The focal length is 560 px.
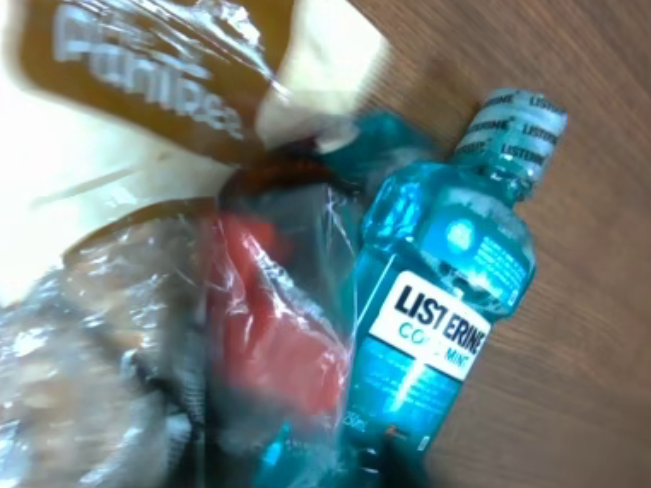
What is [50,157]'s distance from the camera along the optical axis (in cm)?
14.3

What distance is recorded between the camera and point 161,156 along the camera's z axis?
0.526ft

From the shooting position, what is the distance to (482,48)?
223 mm

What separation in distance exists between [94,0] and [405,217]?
4.39 inches

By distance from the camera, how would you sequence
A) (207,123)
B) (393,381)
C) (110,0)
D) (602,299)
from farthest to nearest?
(602,299)
(393,381)
(207,123)
(110,0)

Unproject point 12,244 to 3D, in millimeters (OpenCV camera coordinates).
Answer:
(-83, 0, 143)

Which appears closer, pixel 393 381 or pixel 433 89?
pixel 393 381

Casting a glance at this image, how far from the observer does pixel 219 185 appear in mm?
172

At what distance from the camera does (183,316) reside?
17.2cm

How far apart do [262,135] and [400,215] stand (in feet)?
0.173

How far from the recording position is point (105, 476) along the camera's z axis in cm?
16.8

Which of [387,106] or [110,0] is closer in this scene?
[110,0]

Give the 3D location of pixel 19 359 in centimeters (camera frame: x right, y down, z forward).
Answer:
(-8.5, 3.2, 14.9)

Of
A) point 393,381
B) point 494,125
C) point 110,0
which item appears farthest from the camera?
point 494,125

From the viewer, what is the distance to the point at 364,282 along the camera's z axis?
188 millimetres

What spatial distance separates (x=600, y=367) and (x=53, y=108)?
32.4 cm

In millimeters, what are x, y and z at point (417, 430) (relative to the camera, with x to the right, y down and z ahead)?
(33, 67, 198)

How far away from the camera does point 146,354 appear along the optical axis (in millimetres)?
168

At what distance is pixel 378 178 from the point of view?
0.196 meters

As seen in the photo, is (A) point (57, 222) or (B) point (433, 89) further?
(B) point (433, 89)

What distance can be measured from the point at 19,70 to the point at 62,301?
0.062 meters

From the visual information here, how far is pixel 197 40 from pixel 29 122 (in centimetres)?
5.2

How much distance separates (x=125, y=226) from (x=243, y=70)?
0.193 ft
